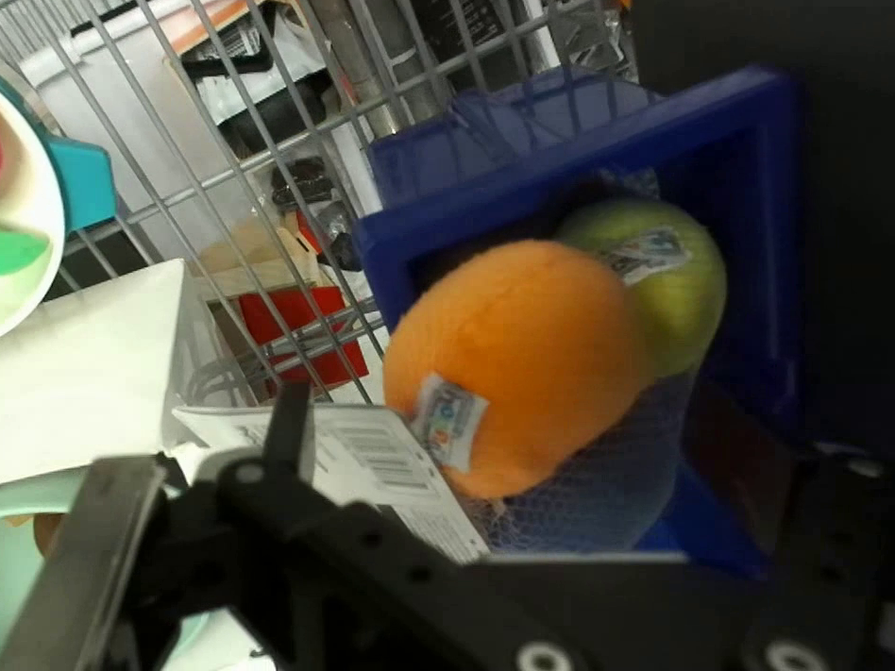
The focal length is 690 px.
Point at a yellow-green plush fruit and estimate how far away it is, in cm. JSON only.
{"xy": [675, 293], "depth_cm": 18.6}
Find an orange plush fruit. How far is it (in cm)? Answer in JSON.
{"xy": [523, 359], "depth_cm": 16.7}
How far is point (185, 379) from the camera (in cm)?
27.9
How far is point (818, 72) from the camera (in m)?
0.200
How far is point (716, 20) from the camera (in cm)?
24.4
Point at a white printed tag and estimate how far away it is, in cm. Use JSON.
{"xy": [451, 420], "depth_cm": 17.3}
